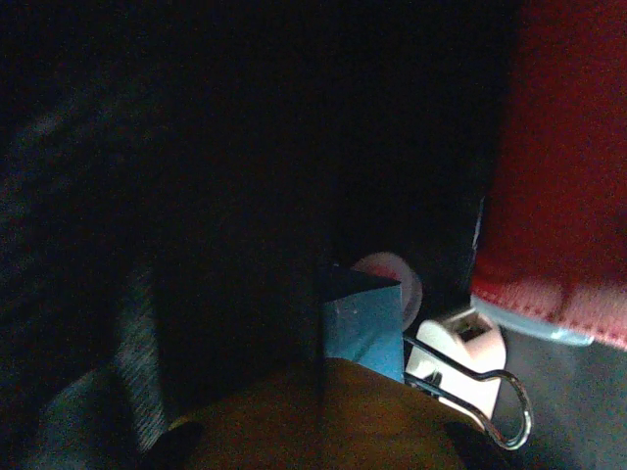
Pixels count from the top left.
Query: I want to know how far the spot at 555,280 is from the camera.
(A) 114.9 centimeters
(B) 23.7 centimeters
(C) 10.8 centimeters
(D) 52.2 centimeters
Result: C
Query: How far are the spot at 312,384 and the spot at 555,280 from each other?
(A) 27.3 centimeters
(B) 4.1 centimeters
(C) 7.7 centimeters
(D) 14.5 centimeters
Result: C
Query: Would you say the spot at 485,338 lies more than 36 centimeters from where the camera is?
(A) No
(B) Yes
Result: A
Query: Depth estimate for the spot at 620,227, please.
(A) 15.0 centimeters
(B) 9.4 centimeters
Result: B
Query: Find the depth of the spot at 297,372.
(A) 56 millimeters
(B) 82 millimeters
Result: B
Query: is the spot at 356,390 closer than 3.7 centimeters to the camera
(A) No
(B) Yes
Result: A
